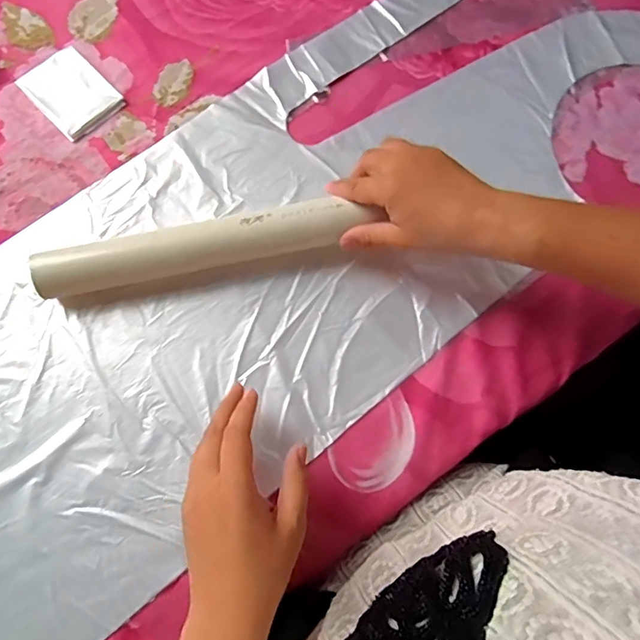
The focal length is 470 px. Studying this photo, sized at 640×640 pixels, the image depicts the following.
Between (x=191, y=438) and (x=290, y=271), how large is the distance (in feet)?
0.527

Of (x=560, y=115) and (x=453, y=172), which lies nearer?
(x=453, y=172)

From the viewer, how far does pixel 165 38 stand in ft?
1.429

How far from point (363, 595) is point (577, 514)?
142 millimetres

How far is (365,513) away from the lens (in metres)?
0.374

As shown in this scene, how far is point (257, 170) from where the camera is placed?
41.9 cm

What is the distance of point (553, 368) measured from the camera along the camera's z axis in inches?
16.26

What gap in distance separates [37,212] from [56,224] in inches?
0.89

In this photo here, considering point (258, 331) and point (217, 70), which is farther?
point (217, 70)

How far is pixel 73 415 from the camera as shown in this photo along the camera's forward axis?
358 mm

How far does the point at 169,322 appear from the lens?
383 millimetres

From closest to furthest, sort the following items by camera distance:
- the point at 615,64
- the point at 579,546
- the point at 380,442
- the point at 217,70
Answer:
the point at 579,546, the point at 380,442, the point at 217,70, the point at 615,64

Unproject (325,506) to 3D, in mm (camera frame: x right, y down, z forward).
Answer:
(2, 142, 368)

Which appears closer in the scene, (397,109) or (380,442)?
(380,442)

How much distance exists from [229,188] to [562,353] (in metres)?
0.321

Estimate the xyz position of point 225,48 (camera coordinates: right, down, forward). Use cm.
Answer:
(-9.4, -26.4, 43.6)

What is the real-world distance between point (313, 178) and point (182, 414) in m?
0.235

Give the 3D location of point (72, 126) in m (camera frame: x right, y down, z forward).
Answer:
(-0.229, -0.179, 0.404)

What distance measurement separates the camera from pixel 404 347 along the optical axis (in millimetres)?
401

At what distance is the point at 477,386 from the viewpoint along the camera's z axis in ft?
1.310

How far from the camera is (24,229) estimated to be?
386mm

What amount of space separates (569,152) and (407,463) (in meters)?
0.325

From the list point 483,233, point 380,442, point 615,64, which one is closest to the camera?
point 483,233
